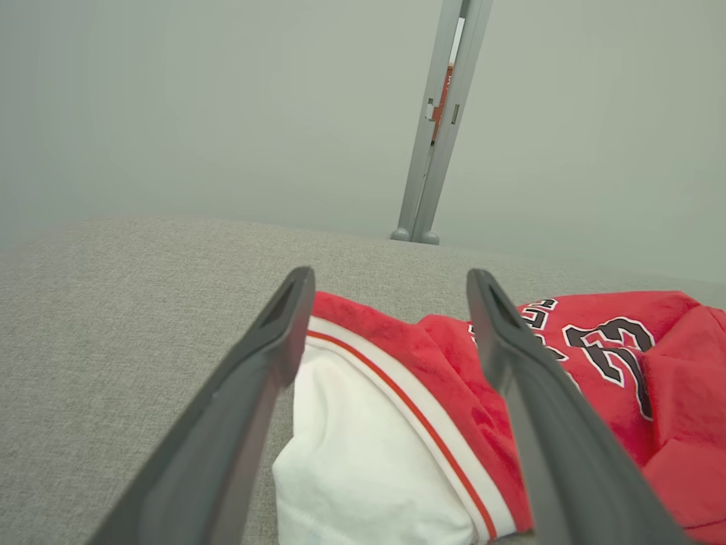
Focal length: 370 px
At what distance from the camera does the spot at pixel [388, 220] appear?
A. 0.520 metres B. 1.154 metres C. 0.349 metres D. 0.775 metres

D

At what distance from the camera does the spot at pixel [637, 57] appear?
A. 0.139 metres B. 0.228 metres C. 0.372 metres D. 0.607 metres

D

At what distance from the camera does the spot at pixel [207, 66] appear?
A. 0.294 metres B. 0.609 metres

B

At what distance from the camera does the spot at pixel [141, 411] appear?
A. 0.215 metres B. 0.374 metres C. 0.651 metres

A

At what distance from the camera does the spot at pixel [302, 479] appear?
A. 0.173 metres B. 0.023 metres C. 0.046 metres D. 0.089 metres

A

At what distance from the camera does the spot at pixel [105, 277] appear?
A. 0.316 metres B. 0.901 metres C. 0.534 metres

A

